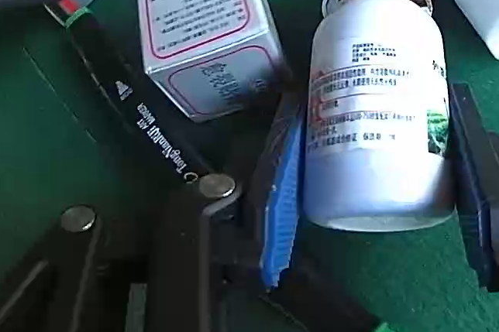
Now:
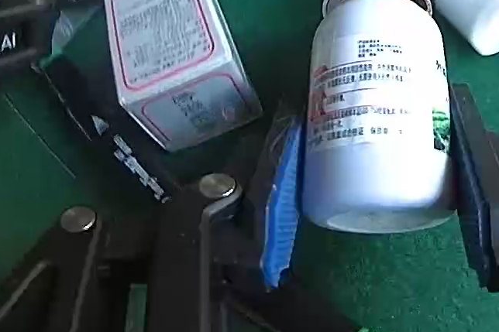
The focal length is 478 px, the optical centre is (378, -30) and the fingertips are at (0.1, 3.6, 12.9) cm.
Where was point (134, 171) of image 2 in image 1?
[156, 142]
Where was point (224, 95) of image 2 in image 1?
[256, 68]
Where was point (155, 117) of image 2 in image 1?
[182, 87]
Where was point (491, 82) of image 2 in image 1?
out of view
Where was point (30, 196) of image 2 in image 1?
[47, 158]
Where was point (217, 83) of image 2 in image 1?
[249, 56]
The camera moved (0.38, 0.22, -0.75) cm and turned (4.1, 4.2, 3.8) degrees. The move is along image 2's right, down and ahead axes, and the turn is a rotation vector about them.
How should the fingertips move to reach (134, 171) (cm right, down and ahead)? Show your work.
In image 1: (156, 142)
Lens distortion: too large to triangulate
Depth by eye ~ 11.6 cm
Right of the camera ~ -7.0 cm
Down from the camera ~ 5.8 cm
Offset = (right, down, depth) - fingertips = (-7.0, 5.8, 11.6) - (0.1, 3.6, 12.9) = (-7.1, 2.2, -1.3) cm
Would the fingertips close on that exact spot? no
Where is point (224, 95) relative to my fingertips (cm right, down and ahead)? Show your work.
In image 1: (256, 68)
Lens distortion: too large to triangulate
Depth by eye ~ 12.5 cm
Right of the camera ~ -4.3 cm
Down from the camera ~ 3.5 cm
Offset = (right, down, depth) - fingertips = (-4.3, 3.5, 12.5) - (0.1, 3.6, 12.9) = (-4.4, -0.1, -0.4) cm
Would the fingertips close on that exact spot? maybe
